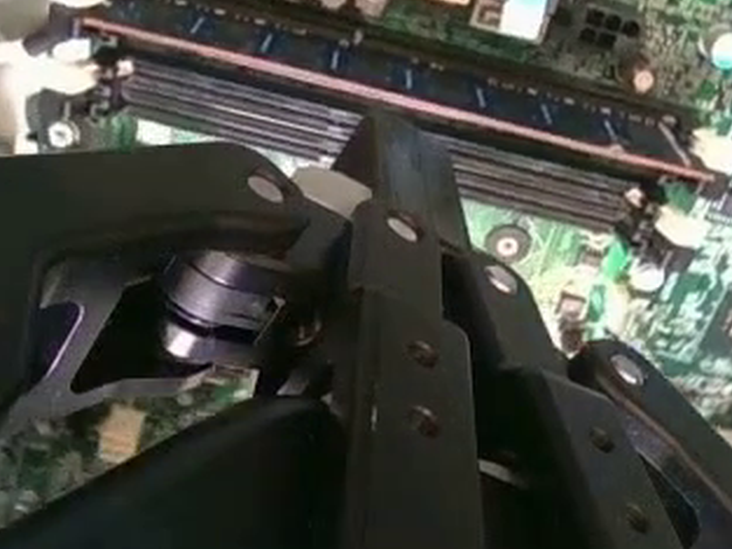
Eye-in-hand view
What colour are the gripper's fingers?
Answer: Black
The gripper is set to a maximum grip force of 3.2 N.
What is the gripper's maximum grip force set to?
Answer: The gripper's maximum grip force is set to 3.2 N.
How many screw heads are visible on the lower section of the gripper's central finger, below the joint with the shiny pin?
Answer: Two
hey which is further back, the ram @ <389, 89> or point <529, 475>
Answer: the ram @ <389, 89>
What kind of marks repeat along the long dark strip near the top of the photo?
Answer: Short blue dashes
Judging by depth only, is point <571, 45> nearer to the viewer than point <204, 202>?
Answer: no
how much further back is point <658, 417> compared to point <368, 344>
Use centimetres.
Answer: approximately 2.1 cm
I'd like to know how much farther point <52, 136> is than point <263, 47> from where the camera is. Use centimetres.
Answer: approximately 4.1 cm
